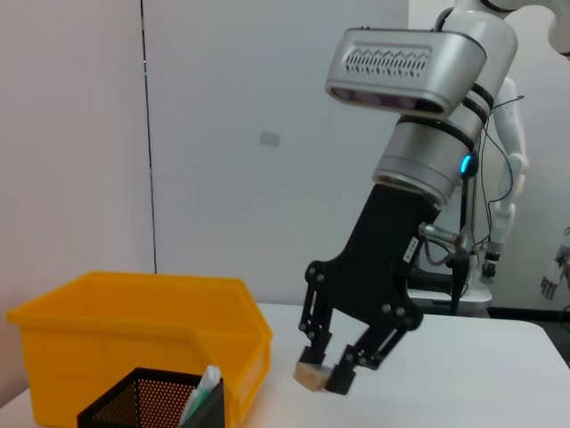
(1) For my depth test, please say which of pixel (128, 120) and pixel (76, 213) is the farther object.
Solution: pixel (128, 120)
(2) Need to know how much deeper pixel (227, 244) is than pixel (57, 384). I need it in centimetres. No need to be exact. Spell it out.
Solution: thirty-seven centimetres
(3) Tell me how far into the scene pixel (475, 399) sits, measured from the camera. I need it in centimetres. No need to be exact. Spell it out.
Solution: fifty-seven centimetres
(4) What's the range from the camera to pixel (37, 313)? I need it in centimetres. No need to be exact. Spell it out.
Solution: fifty-three centimetres
